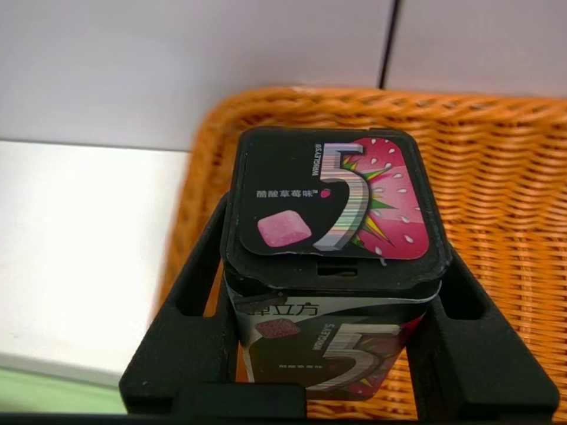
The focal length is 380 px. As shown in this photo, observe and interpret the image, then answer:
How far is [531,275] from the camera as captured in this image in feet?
0.754

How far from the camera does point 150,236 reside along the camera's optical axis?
0.903 feet

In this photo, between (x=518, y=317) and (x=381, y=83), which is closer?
(x=381, y=83)

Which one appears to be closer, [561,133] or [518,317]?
[561,133]

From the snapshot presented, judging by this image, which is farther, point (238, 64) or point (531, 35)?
point (238, 64)

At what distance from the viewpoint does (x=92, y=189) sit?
0.294m

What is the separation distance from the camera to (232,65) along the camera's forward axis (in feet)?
0.645

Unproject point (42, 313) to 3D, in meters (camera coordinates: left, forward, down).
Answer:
(0.169, 0.265, 0.071)

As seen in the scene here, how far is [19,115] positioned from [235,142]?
0.192 meters

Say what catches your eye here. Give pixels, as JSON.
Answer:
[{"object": "gum box", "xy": [334, 236]}]

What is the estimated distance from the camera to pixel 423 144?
20.0cm

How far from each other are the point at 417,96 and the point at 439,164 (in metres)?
0.046

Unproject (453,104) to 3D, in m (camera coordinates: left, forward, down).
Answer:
(-0.080, 0.181, -0.051)

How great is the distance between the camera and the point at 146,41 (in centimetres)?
18.8

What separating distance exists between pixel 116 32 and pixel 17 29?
56 mm

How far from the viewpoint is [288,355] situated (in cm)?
10.3

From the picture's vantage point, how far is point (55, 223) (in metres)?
0.288

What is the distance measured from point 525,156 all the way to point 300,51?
0.128 m
